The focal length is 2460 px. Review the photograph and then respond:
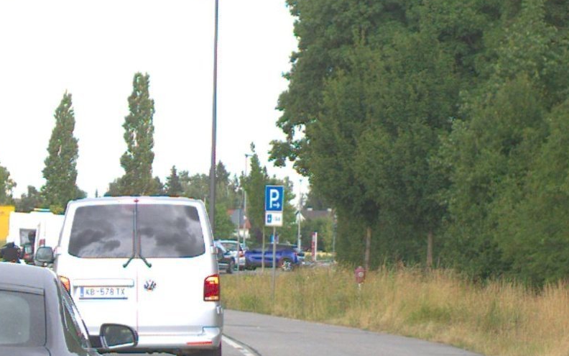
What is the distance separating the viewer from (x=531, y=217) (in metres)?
50.0

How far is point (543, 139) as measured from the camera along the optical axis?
55.9m

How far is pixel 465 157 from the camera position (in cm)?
6410

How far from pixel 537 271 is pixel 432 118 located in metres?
16.6

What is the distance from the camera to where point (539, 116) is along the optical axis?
55.6 meters

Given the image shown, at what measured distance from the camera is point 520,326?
40.7 m

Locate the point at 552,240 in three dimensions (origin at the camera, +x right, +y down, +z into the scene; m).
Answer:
(4.97, 1.16, 46.08)

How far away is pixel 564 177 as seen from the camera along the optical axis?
45967 mm

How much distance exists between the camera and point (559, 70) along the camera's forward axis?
2271 inches

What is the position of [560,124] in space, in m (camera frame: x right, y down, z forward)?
(6.20, -1.18, 55.94)

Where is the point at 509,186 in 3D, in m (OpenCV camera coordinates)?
(5.02, 0.20, 55.41)

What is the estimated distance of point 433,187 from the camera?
64.1 meters

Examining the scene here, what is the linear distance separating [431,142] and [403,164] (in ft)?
3.06

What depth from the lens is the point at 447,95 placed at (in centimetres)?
6445
